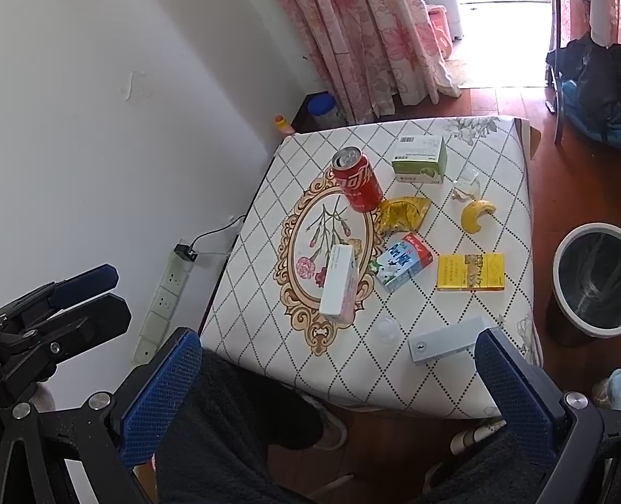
I'm trying to tell which is farther from the camera, the surface at [298, 88] or the surface at [89, 304].
The surface at [298, 88]

Taking depth into account, what's the distance between the surface at [364, 221] and the surface at [278, 265]? Round it.
~7 inches

What is the direct line distance between the surface at [290, 327] and the surface at [143, 268]? Round it.
~26 inches

Range to the surface at [364, 221]? Round it.
~23 inches

Determine whether the surface at [267, 189] is positioned farther from the camera than the surface at [278, 265]. Write 1 for yes and 0 for no.
1

